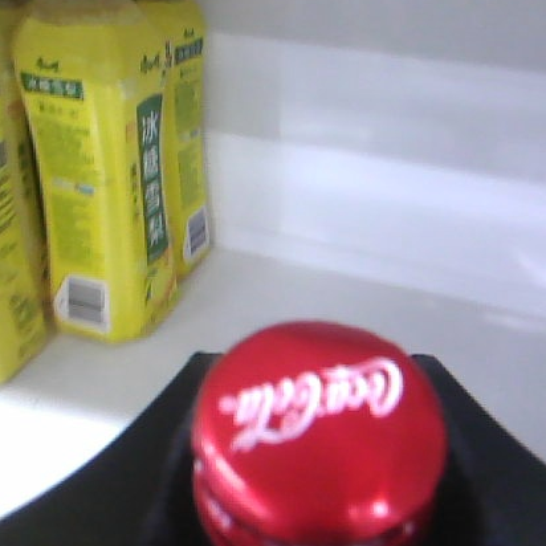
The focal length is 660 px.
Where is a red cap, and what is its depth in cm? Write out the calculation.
Position in the image: (321, 431)
Opposite edges: (194, 449), (445, 449)
Span in pixels = 445 − 194 = 251 px
Actual span ≈ 3.0 cm
Depth = focal length × actual span ÷ span in pixels = 660 × 3.0 ÷ 251 = 7.9 cm
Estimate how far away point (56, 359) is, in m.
0.374
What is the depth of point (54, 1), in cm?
31.5
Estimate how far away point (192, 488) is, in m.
0.089
